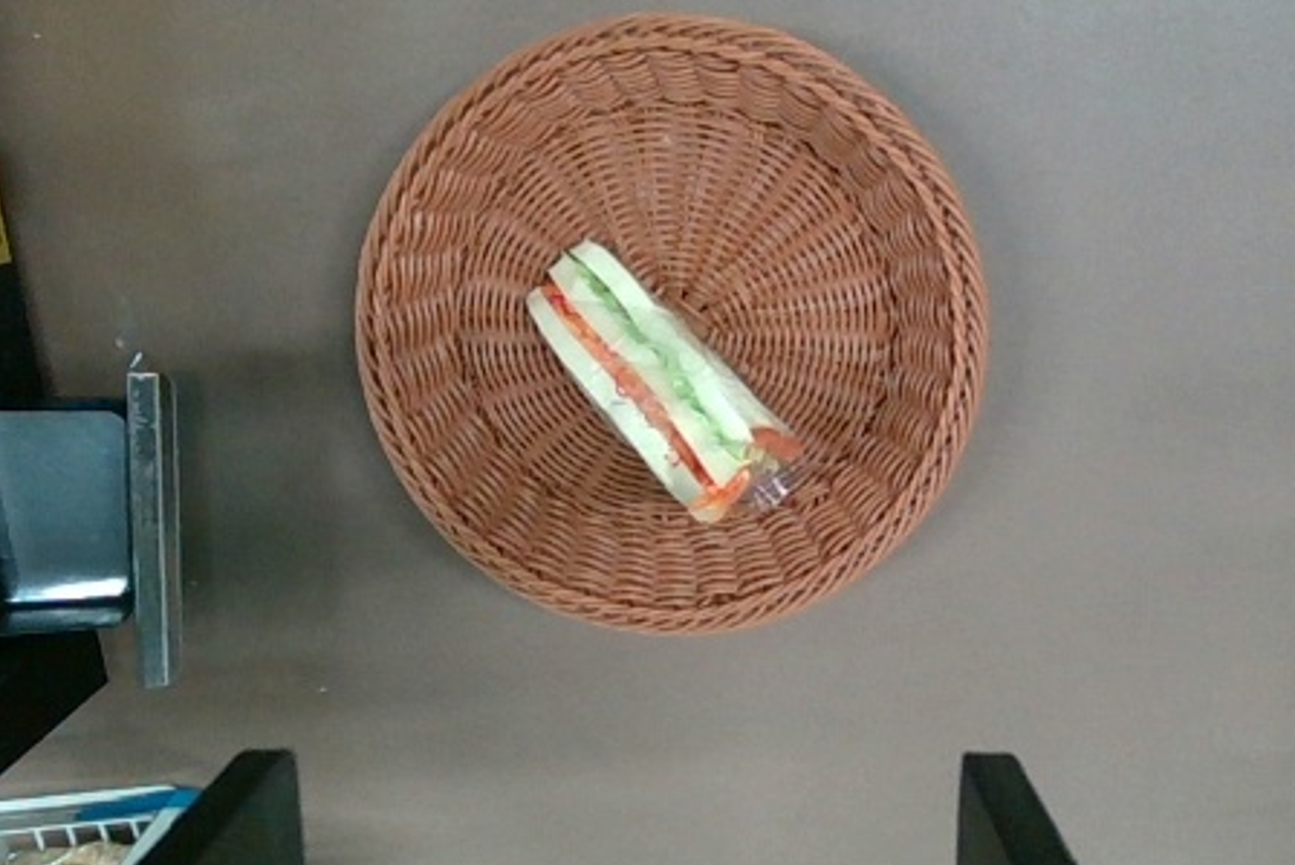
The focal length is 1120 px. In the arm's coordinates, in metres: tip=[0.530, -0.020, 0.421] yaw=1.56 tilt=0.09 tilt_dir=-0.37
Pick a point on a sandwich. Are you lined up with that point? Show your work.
Sandwich: at (660, 386)
Where the gripper would land: (716, 316)
Gap right in the picture: about -0.023 m
Gap up in the picture: about -0.018 m
Picture right, in the arm's axes = (cos(yaw), sin(yaw)) = (cos(1.56), sin(1.56)) = (0.011, 1.000)
Picture up, in the arm's axes = (-sin(yaw), cos(yaw)) = (-1.000, 0.011)
Move = gap right * picture right + gap up * picture up = -0.023 * (0.011, 1.000) + (-0.018) * (-1.000, 0.011) = (0.018, -0.023) m
New position = tip + move = (0.530, -0.020) + (0.018, -0.023) = (0.548, -0.043) m
Length of the move = sqrt(0.018^2 + (-0.023)^2) = 0.029 m
Lined up (within 0.02 m)? 0.029 >= 0.02, so no
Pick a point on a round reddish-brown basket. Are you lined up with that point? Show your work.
Round reddish-brown basket: at (455, 137)
Where the gripper would land: (716, 316)
Gap right in the picture: about -0.115 m
Gap up in the picture: about 0.088 m
Picture right, in the arm's axes = (cos(yaw), sin(yaw)) = (cos(1.56), sin(1.56)) = (0.011, 1.000)
Picture up, in the arm's axes = (-sin(yaw), cos(yaw)) = (-1.000, 0.011)
Move = gap right * picture right + gap up * picture up = -0.115 * (0.011, 1.000) + 0.088 * (-1.000, 0.011) = (-0.089, -0.114) m
New position = tip + move = (0.530, -0.020) + (-0.089, -0.114) = (0.441, -0.134) m
Length of the move = sqrt((-0.089)^2 + (-0.114)^2) = 0.145 m
Lined up (within 0.02 m)? 0.145 >= 0.02, so no
